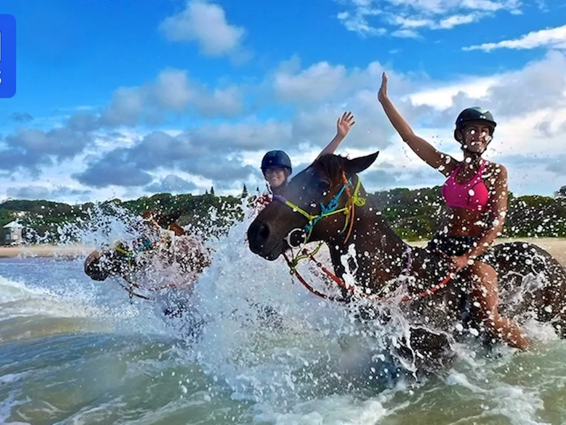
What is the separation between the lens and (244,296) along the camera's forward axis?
5.49 m

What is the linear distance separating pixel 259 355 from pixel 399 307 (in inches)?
80.7

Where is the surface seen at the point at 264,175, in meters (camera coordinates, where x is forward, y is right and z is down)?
(5.70, -0.20, -0.40)

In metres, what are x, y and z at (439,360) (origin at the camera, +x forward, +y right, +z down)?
(4.02, 1.18, 1.11)

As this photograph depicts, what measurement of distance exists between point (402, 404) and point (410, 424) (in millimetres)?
239

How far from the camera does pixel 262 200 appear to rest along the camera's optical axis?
223 inches

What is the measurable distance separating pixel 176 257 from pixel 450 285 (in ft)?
13.1

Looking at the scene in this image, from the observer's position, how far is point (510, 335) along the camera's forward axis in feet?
13.5

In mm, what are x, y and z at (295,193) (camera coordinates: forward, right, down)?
(3774, 85, -135)

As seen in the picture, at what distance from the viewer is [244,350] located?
18.2 ft

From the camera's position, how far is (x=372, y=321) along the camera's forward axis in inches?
156

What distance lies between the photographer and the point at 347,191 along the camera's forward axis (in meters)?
3.88

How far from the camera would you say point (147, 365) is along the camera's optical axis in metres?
5.77

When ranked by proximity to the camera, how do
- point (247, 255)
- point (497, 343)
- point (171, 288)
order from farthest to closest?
point (171, 288)
point (247, 255)
point (497, 343)

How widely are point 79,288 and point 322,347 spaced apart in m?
9.90

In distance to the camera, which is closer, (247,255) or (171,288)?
(247,255)

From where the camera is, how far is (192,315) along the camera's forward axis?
6708 millimetres

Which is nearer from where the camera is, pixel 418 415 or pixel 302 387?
pixel 418 415

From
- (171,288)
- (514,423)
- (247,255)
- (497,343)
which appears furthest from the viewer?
(171,288)

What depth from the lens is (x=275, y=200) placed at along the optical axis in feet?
12.3

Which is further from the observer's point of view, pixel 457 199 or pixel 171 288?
pixel 171 288

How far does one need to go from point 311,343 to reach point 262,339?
0.64 m

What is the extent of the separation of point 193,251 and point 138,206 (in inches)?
589
